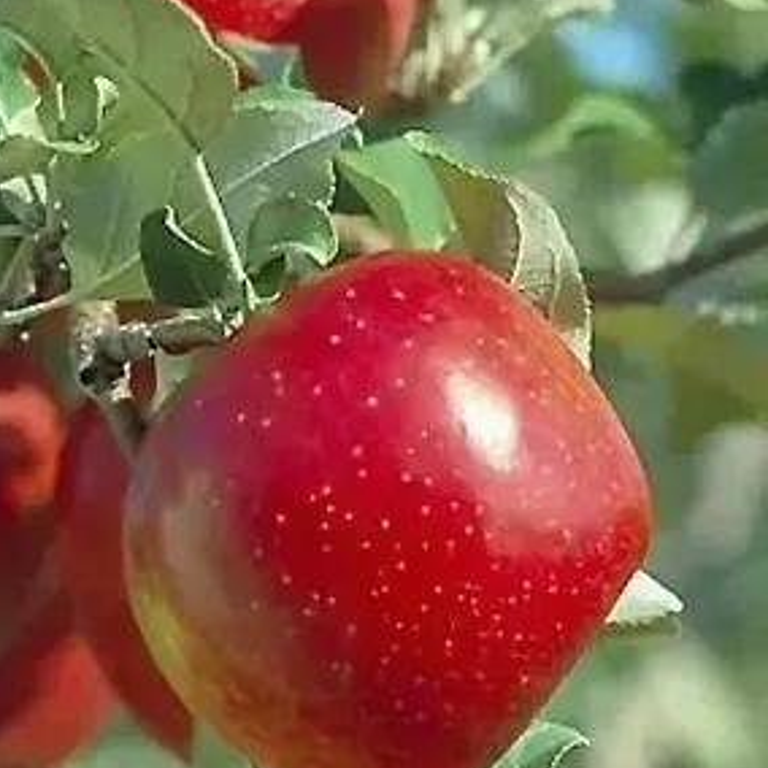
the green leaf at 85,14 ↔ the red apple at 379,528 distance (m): 0.087
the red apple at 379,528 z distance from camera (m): 0.646
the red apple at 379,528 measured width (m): 0.073
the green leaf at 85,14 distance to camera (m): 0.672
